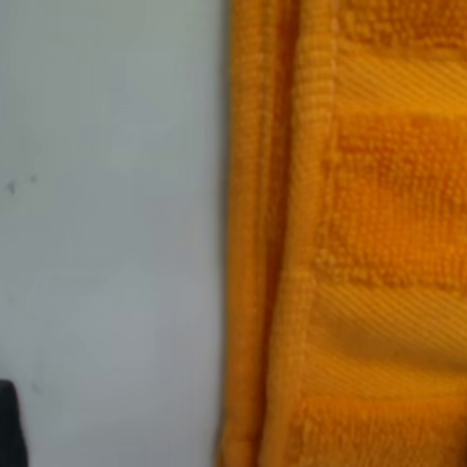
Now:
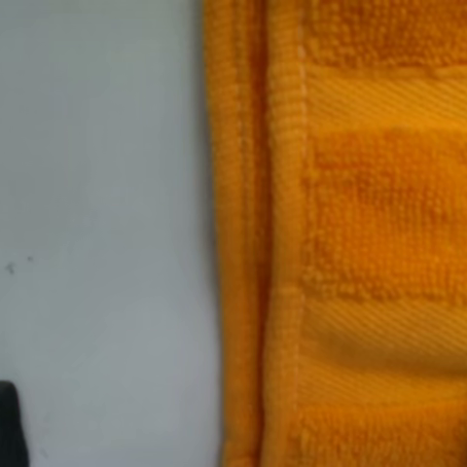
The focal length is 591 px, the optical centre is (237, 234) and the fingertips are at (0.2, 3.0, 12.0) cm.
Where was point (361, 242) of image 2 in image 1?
[376, 228]
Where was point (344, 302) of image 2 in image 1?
[356, 287]
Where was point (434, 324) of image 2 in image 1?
[444, 314]
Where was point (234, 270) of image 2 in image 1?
[244, 247]
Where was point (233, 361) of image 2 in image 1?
[236, 343]
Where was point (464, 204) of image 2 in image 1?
out of view
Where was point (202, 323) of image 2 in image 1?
[206, 300]
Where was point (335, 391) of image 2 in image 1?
[339, 382]
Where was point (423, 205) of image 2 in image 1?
[443, 194]
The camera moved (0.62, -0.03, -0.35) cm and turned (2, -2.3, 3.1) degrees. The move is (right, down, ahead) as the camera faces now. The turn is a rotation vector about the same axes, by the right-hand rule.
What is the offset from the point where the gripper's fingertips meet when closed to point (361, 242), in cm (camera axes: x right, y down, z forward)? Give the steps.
In image 1: (376, 228)
Lens distortion: small
With the camera's turn undone = (376, 228) rotated by (-2, 2.3, -3.1) degrees = (401, 240)
Shift in x = 401 - 361 = 40 px
Pixels from centre = 401 - 237 = 164 px
Depth = (focal length * move right - pixels from centre * move ahead) / shift = (591 * 0.62 - 164 * (-0.35)) / 40 = (366.42 - (-57.4)) / 40 = 423.82 / 40 = 10.6 cm
Right of the camera = (x - centre x) * depth / focal length = (361 - 237) * 10.6 / 591 = 2.2 cm
Down from the camera = (y - centre y) * depth / focal length = (242 - 234) * 10.6 / 591 = 0.1 cm
Offset = (right, down, depth) - fingertips = (2.2, 0.1, 10.6) - (0.2, 3.0, 12.0) = (2.0, -2.9, -1.4) cm
Between the fingers? no
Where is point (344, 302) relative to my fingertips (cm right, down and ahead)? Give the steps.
In image 1: (356, 287)
Lens distortion: small
With the camera's turn undone = (356, 287) rotated by (-2, 2.3, -3.1) degrees = (385, 301)
Shift in x = 385 - 344 = 41 px
Pixels from centre = 385 - 237 = 148 px
Depth = (focal length * move right - pixels from centre * move ahead) / shift = (591 * 0.62 - 148 * (-0.35)) / 41 = (366.42 - (-51.8)) / 41 = 418.22 / 41 = 10.2 cm
Right of the camera = (x - centre x) * depth / focal length = (344 - 237) * 10.2 / 591 = 1.8 cm
Down from the camera = (y - centre y) * depth / focal length = (302 - 234) * 10.2 / 591 = 1.2 cm
Offset = (right, down, depth) - fingertips = (1.8, 1.2, 10.2) - (0.2, 3.0, 12.0) = (1.6, -1.8, -1.8) cm
Between the fingers? no
